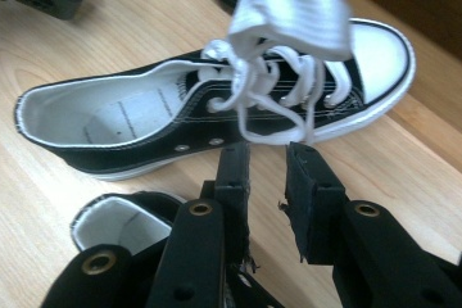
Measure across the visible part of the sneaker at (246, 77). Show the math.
Actual size ~ 23.7 cm
Opposite edges: (15, 121), (411, 46)
Size in the image = sqrt((411 - 15)**2 + (121 - 46)**2) = 403 px
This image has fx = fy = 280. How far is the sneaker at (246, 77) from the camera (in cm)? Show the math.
Depth = focal length * actual size / size in the image = 280 * 23.7 / 403 = 16.5 cm
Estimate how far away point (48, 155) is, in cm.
21.4
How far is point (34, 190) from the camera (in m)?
0.21
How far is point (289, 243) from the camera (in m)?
0.20
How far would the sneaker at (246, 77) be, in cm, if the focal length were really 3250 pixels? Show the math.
Depth = focal length * actual size / size in the image = 3250 * 23.7 / 403 = 191.1 cm
